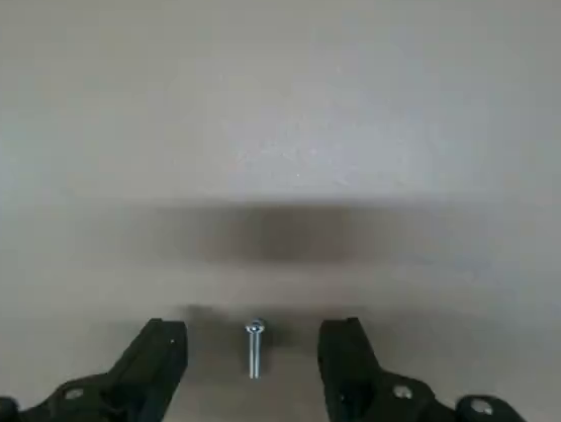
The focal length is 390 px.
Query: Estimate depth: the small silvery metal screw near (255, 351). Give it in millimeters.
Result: 187
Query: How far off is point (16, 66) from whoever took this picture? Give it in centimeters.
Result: 19.2
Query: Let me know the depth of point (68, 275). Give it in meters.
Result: 0.195
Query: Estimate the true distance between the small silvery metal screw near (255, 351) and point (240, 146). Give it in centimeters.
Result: 9.8
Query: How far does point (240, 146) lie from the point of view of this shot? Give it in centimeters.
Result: 18.5
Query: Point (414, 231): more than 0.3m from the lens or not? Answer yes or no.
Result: No
